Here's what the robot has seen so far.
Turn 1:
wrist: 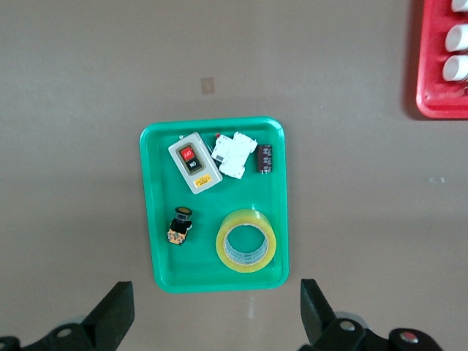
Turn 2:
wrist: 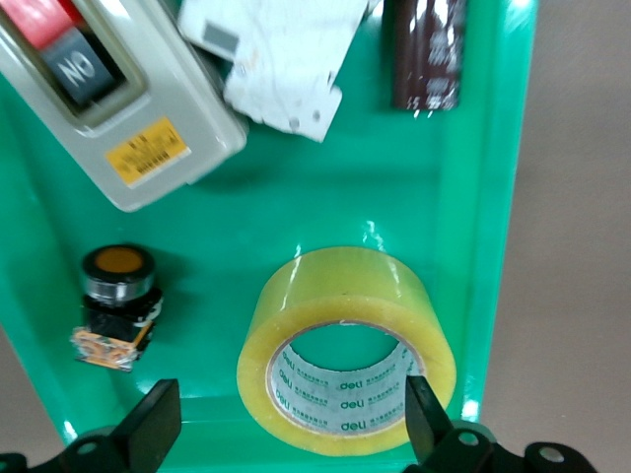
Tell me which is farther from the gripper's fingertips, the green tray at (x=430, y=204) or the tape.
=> green tray
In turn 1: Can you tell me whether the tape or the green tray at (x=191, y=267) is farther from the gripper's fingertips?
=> green tray
